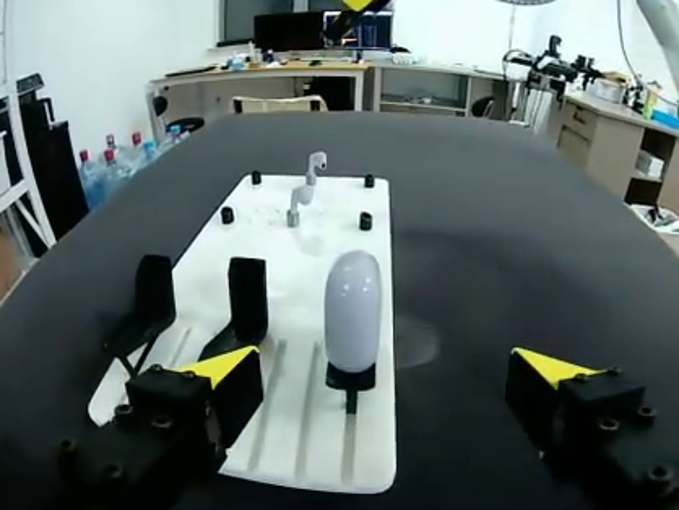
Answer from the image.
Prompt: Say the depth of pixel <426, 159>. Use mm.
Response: 428 millimeters

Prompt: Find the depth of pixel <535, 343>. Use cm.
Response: 18.0 centimeters

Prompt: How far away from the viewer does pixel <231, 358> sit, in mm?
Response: 99 millimeters

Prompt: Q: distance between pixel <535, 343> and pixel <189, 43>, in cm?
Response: 331.2 centimeters

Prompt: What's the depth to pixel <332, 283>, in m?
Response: 0.138 meters

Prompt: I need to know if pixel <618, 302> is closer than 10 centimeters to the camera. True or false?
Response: false

